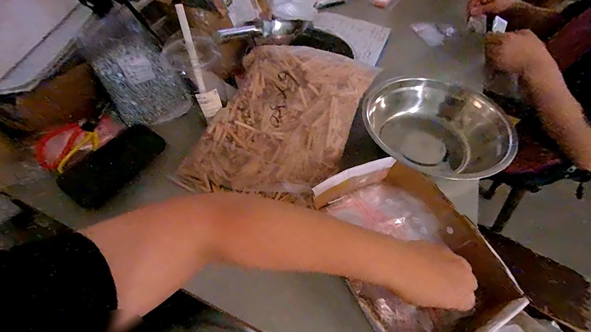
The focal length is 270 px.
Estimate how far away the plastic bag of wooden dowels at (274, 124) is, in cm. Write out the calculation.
Edges: (172, 180), (378, 69)
Actual size parallel to the image plane ≈ 42.3 cm
Size in the image = sqrt((378 - 172)^2 + (180 - 69)^2) = 234 px
Depth = focal length * actual size / size in the image = 270 * 42.3 / 234 = 48.8 cm
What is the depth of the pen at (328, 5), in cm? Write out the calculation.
Edges: (315, 7), (345, 0)
Actual size parallel to the image plane ≈ 10.4 cm
Size in the image = sqrt((345 - 315)^2 + (7 - 0)^2) = 31 px
Depth = focal length * actual size / size in the image = 270 * 10.4 / 31 = 90.6 cm
